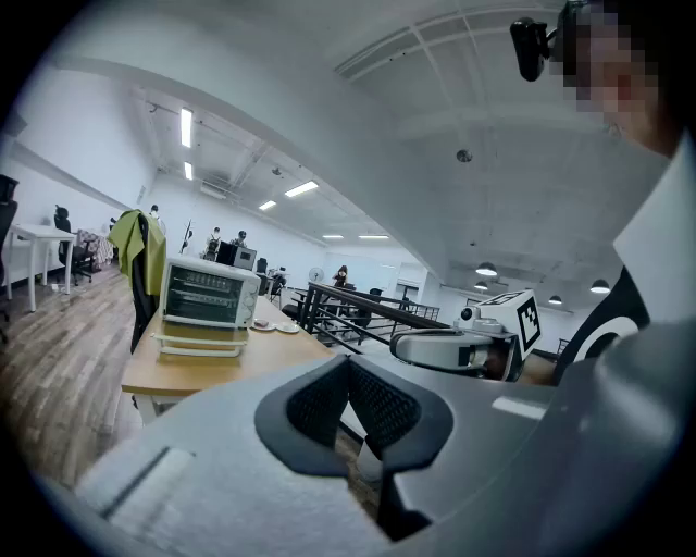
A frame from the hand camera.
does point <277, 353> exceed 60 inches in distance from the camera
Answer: no
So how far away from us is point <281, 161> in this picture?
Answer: approximately 321.5 centimeters
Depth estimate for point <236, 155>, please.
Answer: approximately 297.6 centimeters
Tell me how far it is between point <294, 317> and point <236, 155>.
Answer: approximately 404.9 centimeters
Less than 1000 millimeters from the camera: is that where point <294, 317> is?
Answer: no
